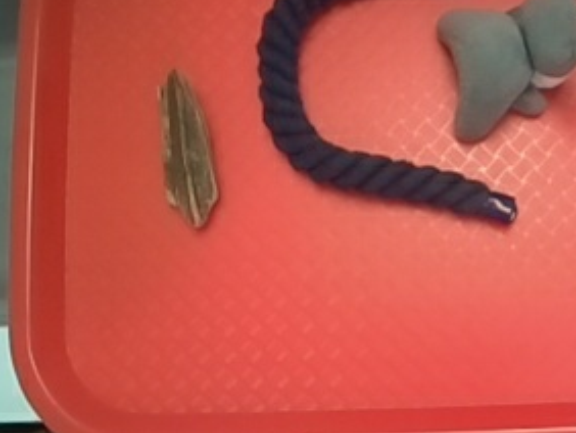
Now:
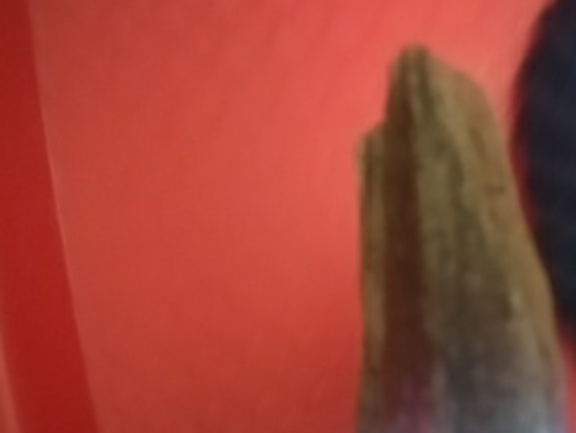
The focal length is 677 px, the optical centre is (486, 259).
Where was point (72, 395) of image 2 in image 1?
[61, 130]
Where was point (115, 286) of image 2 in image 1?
[90, 89]
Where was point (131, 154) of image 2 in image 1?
[108, 34]
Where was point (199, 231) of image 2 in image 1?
[129, 70]
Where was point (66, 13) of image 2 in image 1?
out of view
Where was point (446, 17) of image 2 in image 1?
out of view
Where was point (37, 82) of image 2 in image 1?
out of view
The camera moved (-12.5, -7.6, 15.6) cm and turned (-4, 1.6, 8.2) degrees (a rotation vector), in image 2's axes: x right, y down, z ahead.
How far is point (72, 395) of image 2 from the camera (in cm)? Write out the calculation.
In image 1: (61, 130)
Lens distortion: too large to triangulate
Depth ≈ 12.9 cm
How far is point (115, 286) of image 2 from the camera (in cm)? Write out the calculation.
In image 1: (90, 89)
Lens distortion: too large to triangulate
Depth ≈ 13.3 cm
